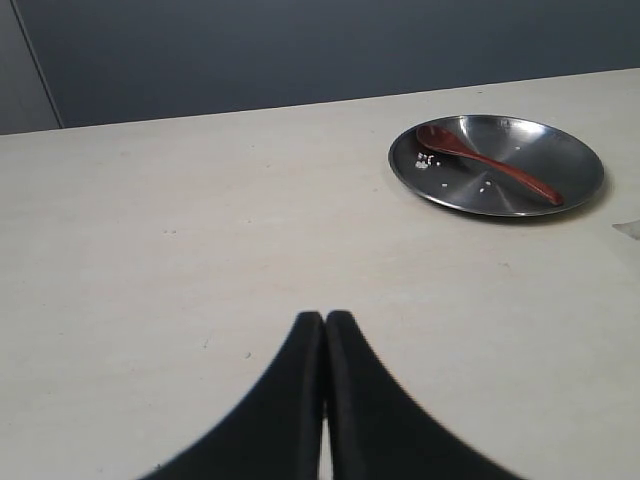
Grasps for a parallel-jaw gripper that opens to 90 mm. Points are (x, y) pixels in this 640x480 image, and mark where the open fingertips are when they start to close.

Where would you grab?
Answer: [[417, 211], [446, 194]]

